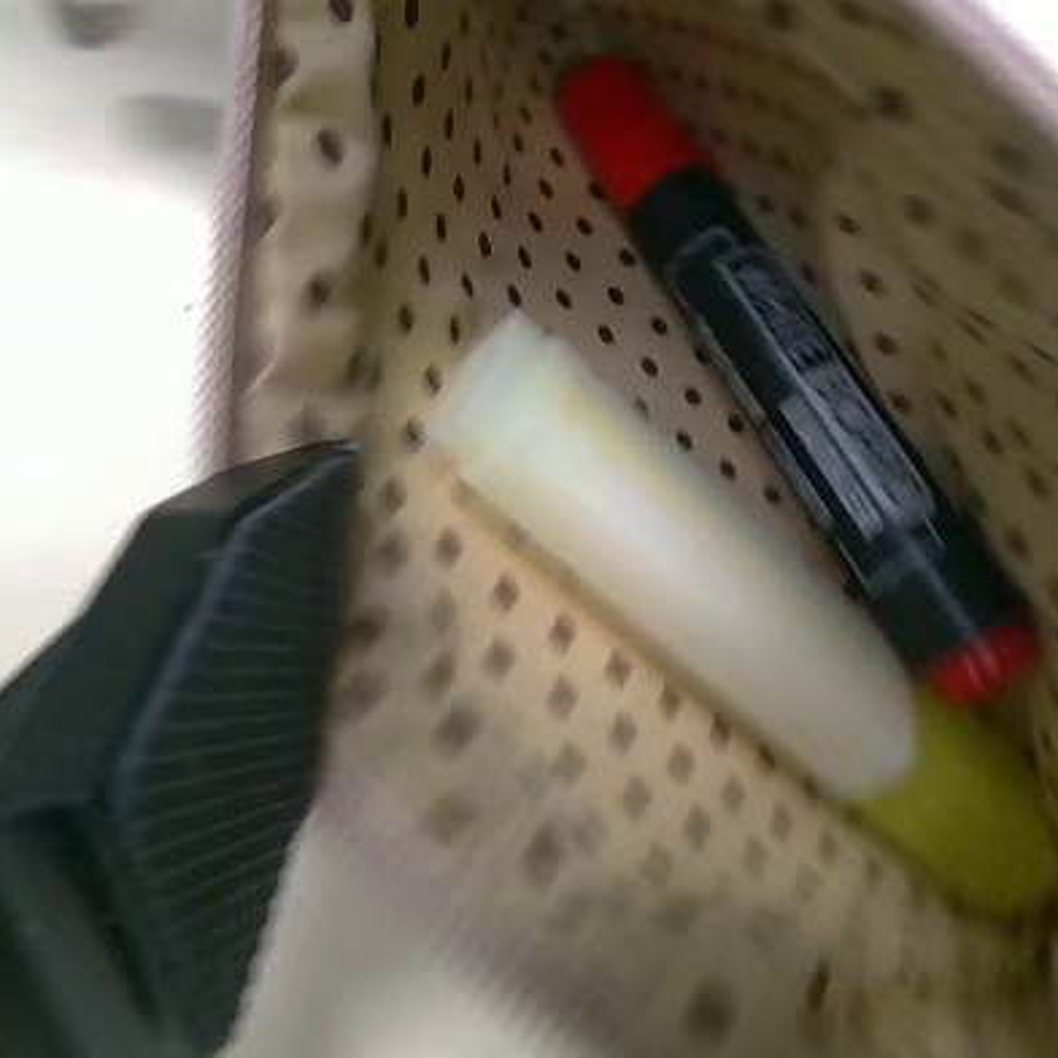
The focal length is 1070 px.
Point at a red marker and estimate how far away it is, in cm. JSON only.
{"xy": [802, 395], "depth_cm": 13.9}
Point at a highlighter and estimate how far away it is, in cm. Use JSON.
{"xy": [665, 573], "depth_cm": 13.0}
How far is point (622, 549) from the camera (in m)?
0.129
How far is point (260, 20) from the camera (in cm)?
8.5
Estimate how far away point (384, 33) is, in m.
0.098
